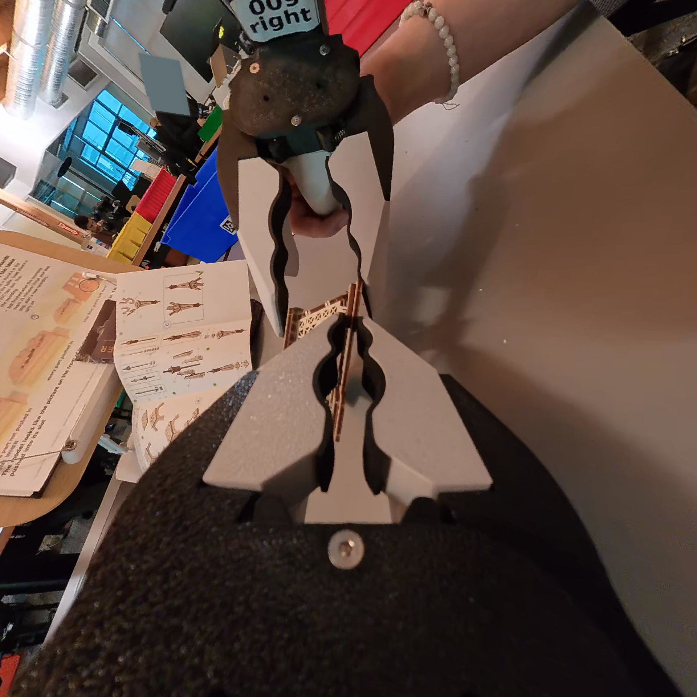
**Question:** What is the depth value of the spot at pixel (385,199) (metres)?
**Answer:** Approx. 0.155 metres

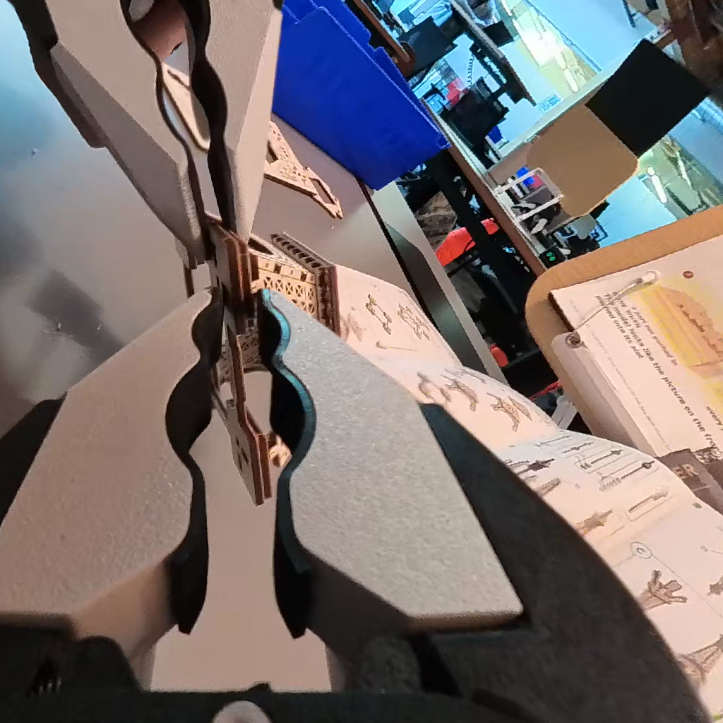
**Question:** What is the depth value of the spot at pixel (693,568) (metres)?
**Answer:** Approx. 0.351 metres

